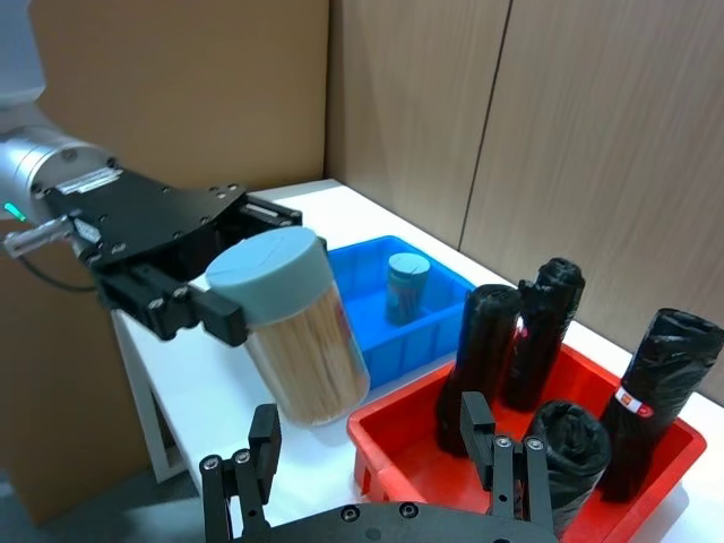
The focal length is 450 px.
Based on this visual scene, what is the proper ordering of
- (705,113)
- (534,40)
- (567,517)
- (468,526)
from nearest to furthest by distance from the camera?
(468,526) → (567,517) → (705,113) → (534,40)

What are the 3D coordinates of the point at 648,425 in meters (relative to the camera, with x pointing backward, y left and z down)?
(-0.343, -0.224, 0.119)

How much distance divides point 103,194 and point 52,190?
2.8 centimetres

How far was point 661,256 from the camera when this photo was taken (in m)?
0.496

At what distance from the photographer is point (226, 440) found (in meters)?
0.399

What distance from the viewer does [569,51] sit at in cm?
51.5

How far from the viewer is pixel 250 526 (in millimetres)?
121

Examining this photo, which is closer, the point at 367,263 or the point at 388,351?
the point at 388,351

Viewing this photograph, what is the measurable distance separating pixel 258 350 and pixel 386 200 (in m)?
0.703

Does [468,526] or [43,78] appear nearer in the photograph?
[468,526]

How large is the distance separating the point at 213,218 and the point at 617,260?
0.500 meters

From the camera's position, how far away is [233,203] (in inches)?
8.87

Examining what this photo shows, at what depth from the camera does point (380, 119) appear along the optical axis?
2.646 ft

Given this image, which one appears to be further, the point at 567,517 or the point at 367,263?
the point at 367,263

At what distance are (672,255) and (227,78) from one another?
2.339ft

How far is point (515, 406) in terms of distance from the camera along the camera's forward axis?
448mm

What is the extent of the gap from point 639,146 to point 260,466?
20.50 inches

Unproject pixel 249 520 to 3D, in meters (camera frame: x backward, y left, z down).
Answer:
(-0.122, 0.030, 0.069)

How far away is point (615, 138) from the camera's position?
0.501 m

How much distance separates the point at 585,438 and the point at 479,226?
497 mm

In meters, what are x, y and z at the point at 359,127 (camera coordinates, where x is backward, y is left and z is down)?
(-0.861, 0.002, -0.282)

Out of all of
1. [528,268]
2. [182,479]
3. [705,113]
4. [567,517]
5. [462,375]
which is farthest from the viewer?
[182,479]

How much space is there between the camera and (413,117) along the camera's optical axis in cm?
74.2
